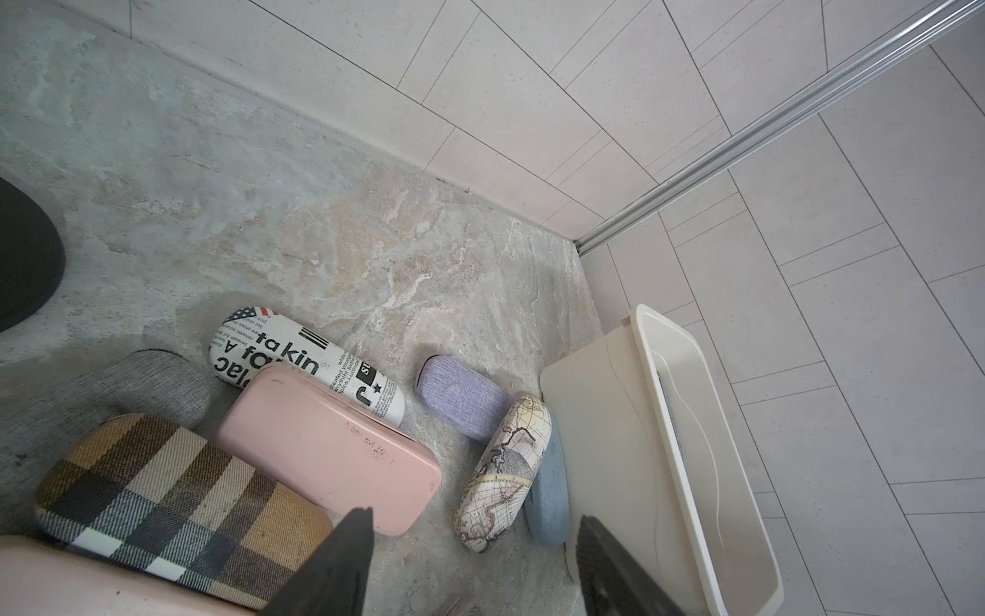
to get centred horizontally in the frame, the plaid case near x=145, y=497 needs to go right.
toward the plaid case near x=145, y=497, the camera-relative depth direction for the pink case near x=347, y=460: closer
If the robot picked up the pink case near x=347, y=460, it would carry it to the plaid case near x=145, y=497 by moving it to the left in the frame.
